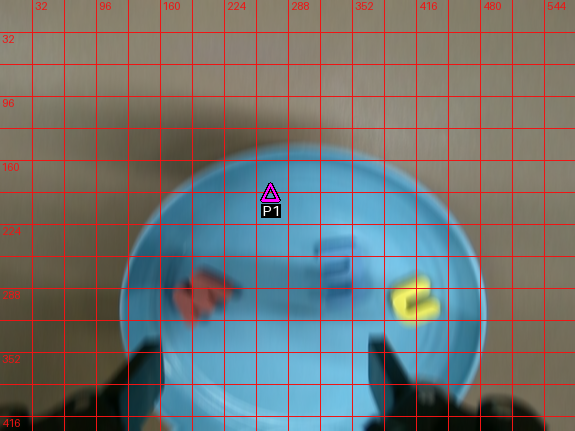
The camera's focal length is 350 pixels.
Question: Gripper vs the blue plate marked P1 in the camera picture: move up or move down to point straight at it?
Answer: up

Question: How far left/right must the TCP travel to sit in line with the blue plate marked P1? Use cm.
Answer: 0.1 cm right

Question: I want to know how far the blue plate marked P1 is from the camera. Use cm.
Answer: 19.1 cm

